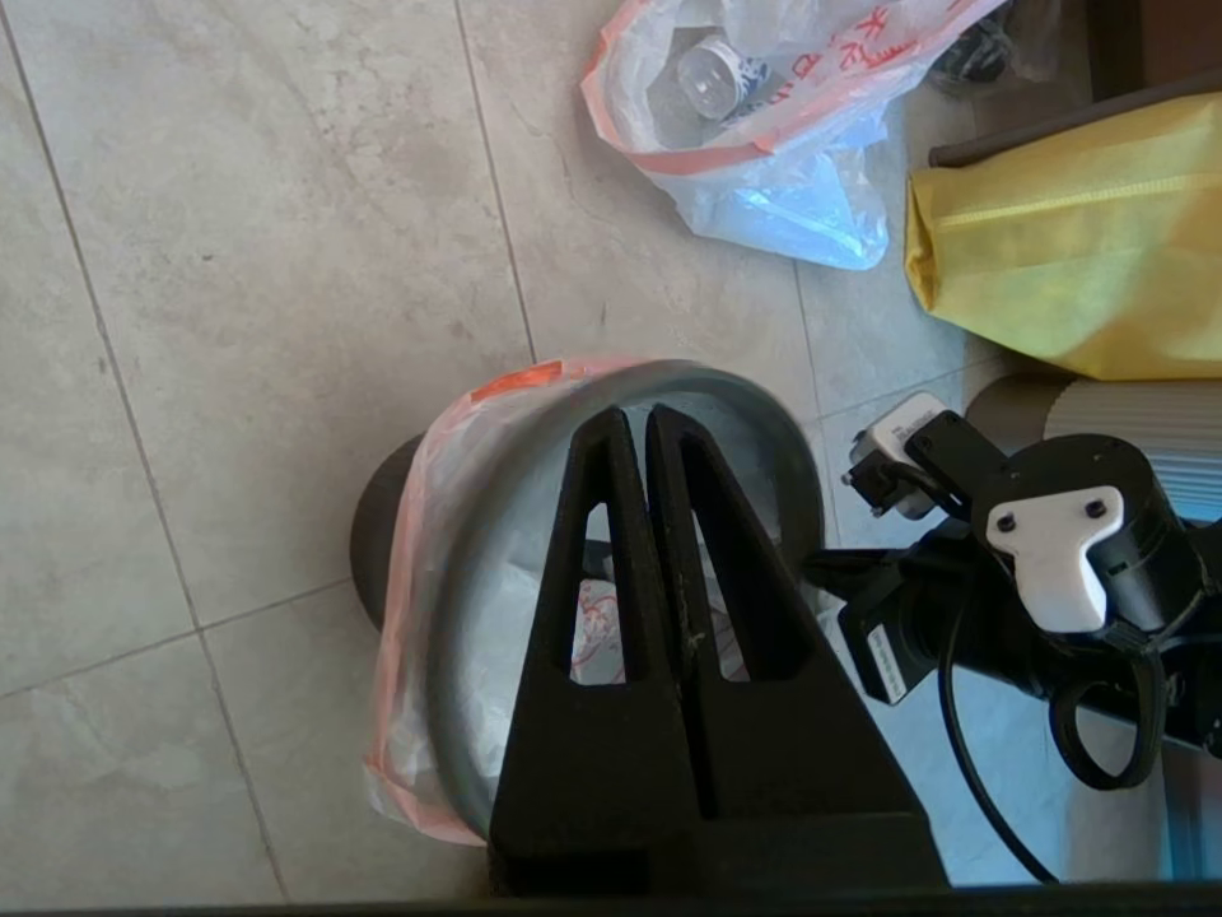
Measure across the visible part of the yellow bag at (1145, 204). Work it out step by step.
Actual size ≈ 24.8 cm
Edges: (1143, 107), (1150, 379)
Size in pixels = √((1150 − 1143)² + (379 − 107)²) = 272 px
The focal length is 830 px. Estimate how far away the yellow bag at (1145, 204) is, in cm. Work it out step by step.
Depth = focal length × actual size ÷ size in pixels = 830 × 24.8 ÷ 272 = 75.7 cm
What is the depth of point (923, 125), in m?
0.885
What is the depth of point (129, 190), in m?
0.559
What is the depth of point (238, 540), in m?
0.601
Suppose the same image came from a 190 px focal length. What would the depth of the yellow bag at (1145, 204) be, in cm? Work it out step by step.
Depth = focal length × actual size ÷ size in pixels = 190 × 24.8 ÷ 272 = 17.3 cm
